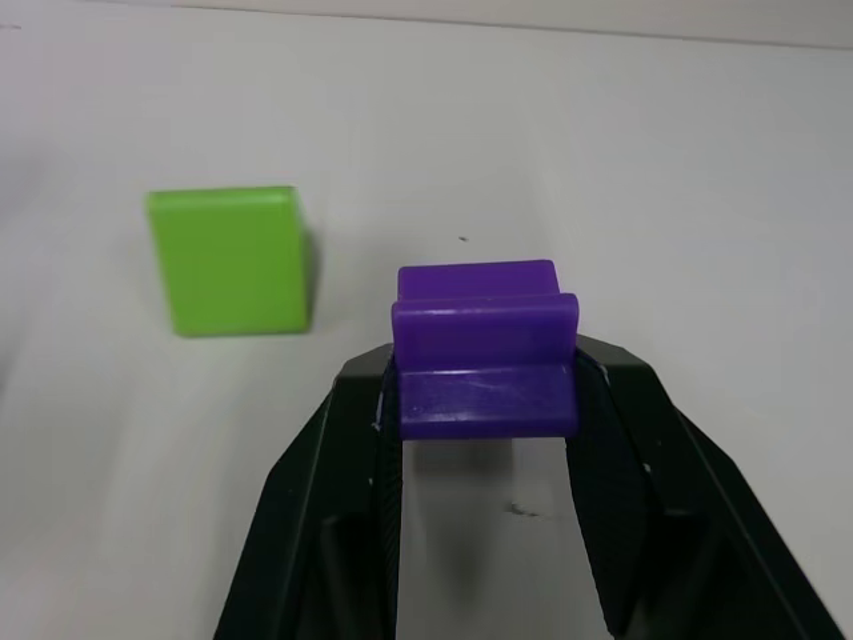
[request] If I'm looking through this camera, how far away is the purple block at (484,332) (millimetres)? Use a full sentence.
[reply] The distance from the camera to the purple block at (484,332) is 84 mm.
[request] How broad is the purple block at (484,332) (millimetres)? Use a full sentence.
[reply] Width-wise, the purple block at (484,332) comes in at 29 mm.
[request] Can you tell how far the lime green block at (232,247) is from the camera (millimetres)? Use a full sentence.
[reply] The depth of the lime green block at (232,247) is 119 mm.
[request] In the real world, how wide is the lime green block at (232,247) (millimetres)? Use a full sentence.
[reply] The lime green block at (232,247) is roughly 33 mm across.
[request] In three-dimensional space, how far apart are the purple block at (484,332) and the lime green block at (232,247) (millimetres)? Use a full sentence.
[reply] The segment joining the purple block at (484,332) and the lime green block at (232,247) has a length of 67 mm.
